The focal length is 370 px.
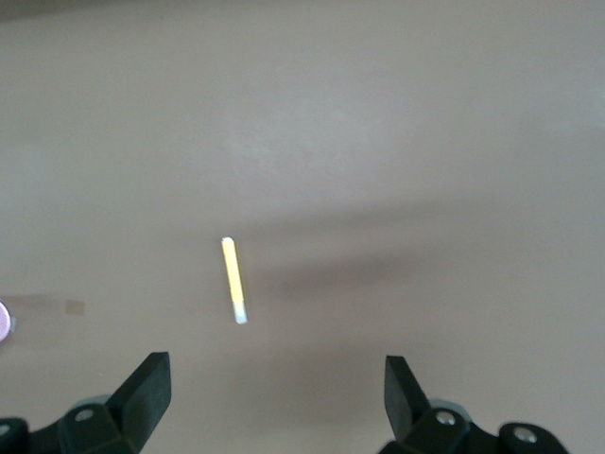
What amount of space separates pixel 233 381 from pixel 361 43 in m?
0.541

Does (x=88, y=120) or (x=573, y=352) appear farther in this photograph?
(x=573, y=352)

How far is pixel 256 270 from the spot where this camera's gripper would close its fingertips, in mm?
394

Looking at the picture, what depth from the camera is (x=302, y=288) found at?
1.822 ft

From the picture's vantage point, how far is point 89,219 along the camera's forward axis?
545 mm

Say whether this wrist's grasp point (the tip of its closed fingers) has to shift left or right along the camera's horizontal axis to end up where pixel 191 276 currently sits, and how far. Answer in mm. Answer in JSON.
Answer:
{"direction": "left", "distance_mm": 161}

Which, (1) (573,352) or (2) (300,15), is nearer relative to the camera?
(2) (300,15)

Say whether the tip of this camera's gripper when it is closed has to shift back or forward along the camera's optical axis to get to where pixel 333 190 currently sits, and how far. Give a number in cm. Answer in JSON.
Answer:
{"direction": "forward", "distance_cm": 37.2}

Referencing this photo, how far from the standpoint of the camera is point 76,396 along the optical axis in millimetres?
583

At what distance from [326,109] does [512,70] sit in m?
0.267

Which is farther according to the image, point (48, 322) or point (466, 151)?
point (48, 322)

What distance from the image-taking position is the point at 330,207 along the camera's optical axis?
21.22 inches

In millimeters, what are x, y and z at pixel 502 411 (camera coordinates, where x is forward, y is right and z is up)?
(579, 315, -293)

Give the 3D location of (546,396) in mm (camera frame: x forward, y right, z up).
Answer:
(574, 384, -267)

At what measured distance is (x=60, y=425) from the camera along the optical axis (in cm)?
10.2

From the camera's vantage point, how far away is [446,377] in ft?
1.877

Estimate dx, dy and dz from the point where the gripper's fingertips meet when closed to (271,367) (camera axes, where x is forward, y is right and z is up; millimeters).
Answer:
(409, -41, -158)

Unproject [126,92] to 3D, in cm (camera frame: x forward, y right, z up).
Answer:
(51.9, -25.6, 19.5)

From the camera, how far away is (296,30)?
50.5cm

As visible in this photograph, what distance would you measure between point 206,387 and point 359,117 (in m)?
0.476

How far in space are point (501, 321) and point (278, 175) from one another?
40.7 cm

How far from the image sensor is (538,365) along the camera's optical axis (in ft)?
1.863

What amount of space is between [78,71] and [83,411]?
1.836 feet

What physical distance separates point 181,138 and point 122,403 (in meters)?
0.470

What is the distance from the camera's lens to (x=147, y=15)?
505mm
